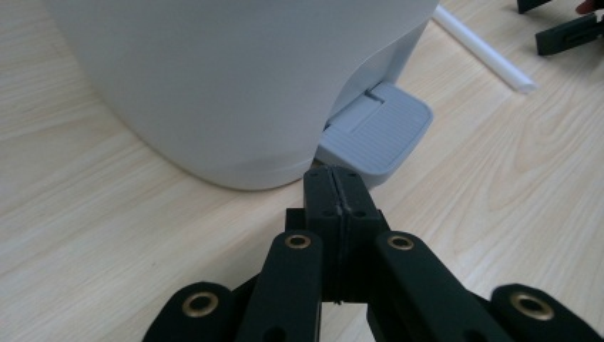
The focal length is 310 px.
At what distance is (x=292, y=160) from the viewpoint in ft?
0.463

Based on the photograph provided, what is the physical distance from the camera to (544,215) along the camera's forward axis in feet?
0.586

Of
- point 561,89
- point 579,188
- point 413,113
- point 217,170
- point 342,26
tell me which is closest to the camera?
point 342,26

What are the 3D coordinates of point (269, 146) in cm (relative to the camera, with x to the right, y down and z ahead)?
(-1.3, -1.1, 12.9)

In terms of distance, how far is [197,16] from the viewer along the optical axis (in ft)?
0.300

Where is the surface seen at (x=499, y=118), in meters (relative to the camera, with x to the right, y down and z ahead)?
(0.145, -0.038, 0.226)

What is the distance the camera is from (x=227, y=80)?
0.351ft

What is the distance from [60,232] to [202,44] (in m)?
0.109

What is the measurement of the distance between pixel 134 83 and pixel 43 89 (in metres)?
0.101

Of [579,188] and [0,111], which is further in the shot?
[579,188]

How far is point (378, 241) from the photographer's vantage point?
2.78 inches

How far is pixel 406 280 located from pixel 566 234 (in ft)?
0.570

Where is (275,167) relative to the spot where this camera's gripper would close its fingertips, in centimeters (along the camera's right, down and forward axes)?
(-2.2, -0.9, 2.8)

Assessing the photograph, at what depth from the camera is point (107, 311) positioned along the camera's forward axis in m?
0.122

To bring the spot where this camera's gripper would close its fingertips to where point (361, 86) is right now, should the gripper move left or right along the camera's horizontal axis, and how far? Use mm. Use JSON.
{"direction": "right", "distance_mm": 22}

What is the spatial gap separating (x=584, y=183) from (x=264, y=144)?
21.1cm

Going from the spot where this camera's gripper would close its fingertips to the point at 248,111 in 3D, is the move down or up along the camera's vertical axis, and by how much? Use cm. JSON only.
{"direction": "up", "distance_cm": 3.0}

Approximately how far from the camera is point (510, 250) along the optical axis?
0.532ft

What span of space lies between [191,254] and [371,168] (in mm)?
91

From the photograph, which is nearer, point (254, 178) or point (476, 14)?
point (254, 178)

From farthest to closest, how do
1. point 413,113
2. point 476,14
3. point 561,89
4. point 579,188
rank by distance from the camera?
point 476,14 → point 561,89 → point 579,188 → point 413,113

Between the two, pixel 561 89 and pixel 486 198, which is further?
pixel 561 89

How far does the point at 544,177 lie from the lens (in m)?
0.197

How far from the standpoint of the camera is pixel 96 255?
133mm

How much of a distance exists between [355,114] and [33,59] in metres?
0.210

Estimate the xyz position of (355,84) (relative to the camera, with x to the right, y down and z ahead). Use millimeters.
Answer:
(27, -44, 156)

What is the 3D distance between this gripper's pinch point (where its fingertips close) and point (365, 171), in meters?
0.036
